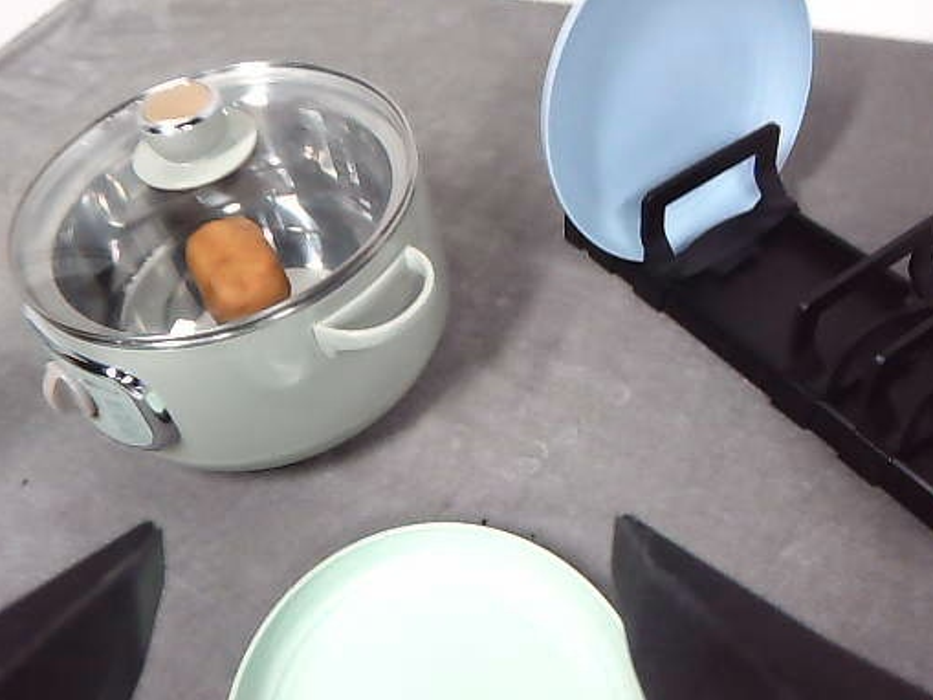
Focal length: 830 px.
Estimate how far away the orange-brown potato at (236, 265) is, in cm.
49.6
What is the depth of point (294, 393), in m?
0.436
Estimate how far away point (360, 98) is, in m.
0.496
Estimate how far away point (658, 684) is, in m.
0.108
